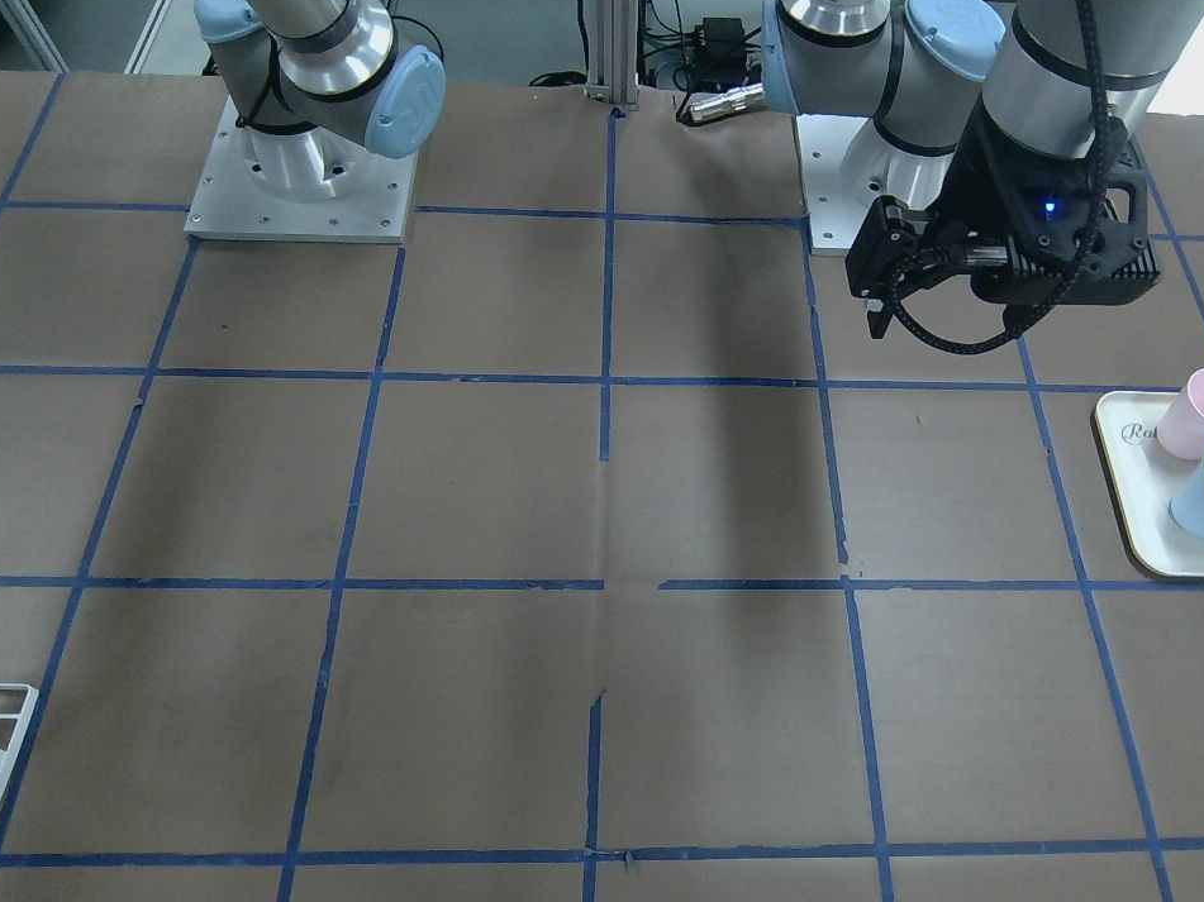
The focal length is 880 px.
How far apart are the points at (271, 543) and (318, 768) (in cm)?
22.7
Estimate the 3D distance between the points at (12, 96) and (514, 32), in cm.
139.0
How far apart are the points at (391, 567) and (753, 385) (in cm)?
42.7
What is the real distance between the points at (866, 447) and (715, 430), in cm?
16.2
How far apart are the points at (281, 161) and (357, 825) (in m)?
0.739
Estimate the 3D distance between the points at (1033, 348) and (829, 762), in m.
0.543
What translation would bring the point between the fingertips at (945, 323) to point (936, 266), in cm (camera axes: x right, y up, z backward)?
-2.8, 2.2, 7.4
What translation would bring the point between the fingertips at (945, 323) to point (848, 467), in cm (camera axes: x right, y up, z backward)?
0.7, -10.1, -35.2
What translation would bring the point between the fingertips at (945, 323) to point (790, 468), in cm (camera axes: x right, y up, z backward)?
-5.5, -10.2, -34.9
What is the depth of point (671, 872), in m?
0.729
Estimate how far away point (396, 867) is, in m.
0.721
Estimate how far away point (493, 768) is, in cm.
76.5
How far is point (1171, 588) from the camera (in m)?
0.875
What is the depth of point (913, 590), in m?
0.867
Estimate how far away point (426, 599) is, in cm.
83.6
